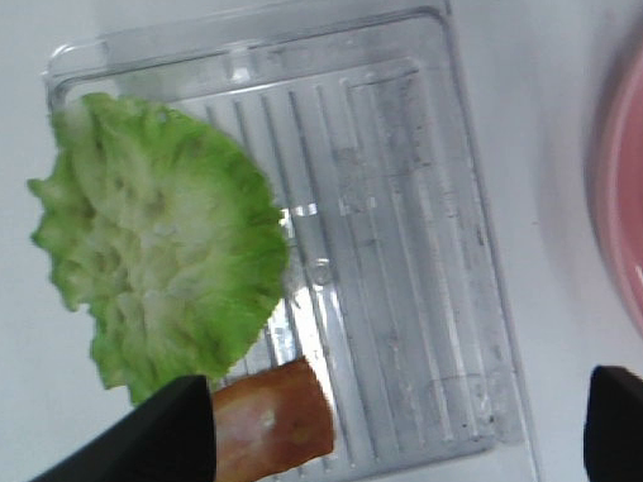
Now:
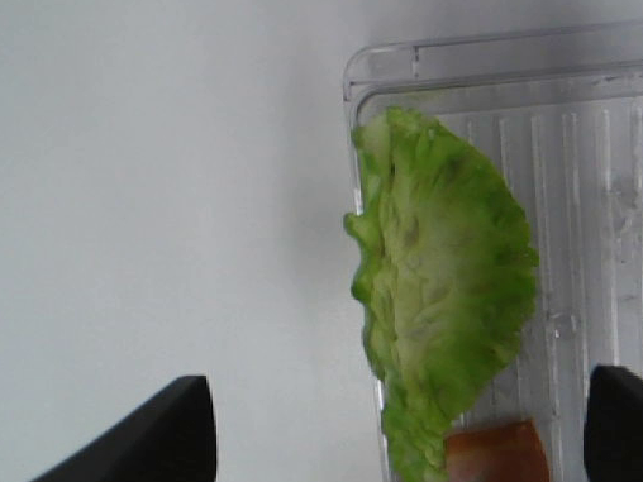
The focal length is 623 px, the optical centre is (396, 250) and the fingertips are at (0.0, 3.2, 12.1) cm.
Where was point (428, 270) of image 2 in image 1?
[183, 236]
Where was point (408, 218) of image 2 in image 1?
[148, 191]
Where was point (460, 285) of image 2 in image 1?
[218, 247]
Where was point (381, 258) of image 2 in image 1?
[88, 219]
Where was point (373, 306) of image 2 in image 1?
[73, 256]
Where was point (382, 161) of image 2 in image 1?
[84, 138]
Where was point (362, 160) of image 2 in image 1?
[57, 136]
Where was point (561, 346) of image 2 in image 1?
[322, 291]
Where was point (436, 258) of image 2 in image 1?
[189, 225]
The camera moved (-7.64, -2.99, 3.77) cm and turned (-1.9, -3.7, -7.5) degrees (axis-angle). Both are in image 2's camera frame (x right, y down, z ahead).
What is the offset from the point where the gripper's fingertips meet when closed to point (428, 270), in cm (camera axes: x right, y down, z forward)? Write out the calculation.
Same point in image 1: (183, 236)
Lens distortion: small
Without the rotation = (183, 236) rotated by (1.9, 3.7, 7.5) degrees = (231, 191)
Disparity in x = 231 - 428 = -197 px
Pixels from centre = 231 - 396 = -165 px
Depth = (focal length * move right - pixels from centre * move ahead) / disparity = (623 * (-7.64) - (-165) * 3.77) / (-197) = (-4759.72 - (-622.05)) / (-197) = -4137.67 / (-197) = 21.0 cm
Right of the camera = (x - centre x) * depth / focal length = (428 - 396) * 21.0 / 623 = 1.1 cm
Down from the camera = (y - centre y) * depth / focal length = (270 - 250) * 21.0 / 623 = 0.7 cm
Offset = (right, down, depth) - fingertips = (1.1, 0.7, 21.0) - (0.0, 3.2, 12.1) = (1.1, -2.5, 8.9) cm
If I closed now, would that point be between the fingertips? no
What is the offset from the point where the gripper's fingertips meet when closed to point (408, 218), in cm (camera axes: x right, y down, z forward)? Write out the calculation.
Same point in image 1: (148, 191)
Lens distortion: small
Without the rotation = (148, 191) rotated by (1.9, 3.7, 7.5) degrees = (203, 143)
Disparity in x = 203 - 408 = -205 px
Pixels from centre = 203 - 396 = -193 px
Depth = (focal length * move right - pixels from centre * move ahead) / disparity = (623 * (-7.64) - (-193) * 3.77) / (-205) = (-4759.72 - (-727.61)) / (-205) = -4032.11 / (-205) = 19.7 cm
Right of the camera = (x - centre x) * depth / focal length = (408 - 396) * 19.7 / 623 = 0.4 cm
Down from the camera = (y - centre y) * depth / focal length = (218 - 250) * 19.7 / 623 = -1.0 cm
Offset = (right, down, depth) - fingertips = (0.4, -1.0, 19.7) - (0.0, 3.2, 12.1) = (0.4, -4.2, 7.6) cm
If I closed now, would that point be between the fingertips? no
